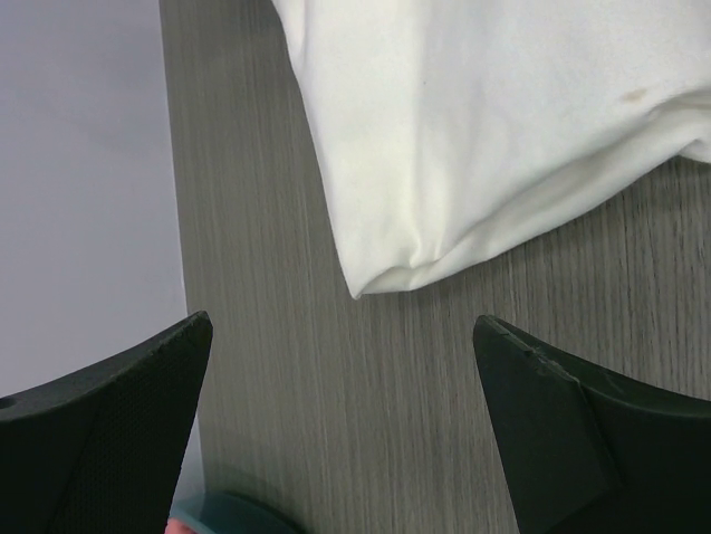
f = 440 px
1. Relative to the camera, is the spot at 585,407 nearer than the spot at 421,385? True or false?
True
2. Pick the nearer of the spot at 653,377 and the spot at 195,446.
The spot at 653,377
3. Looking at this photo, what's the depth of the spot at 108,111? (Unit: mm)
429 millimetres
4. Where along the depth axis is the spot at 109,507, counting from the camera? (Unit: mm)
85 millimetres
5. the depth at the spot at 694,518? (Unit: mm)
60 millimetres
6. Find the distance between the spot at 653,377 and the spot at 694,518. (Unit: mm)
158 millimetres
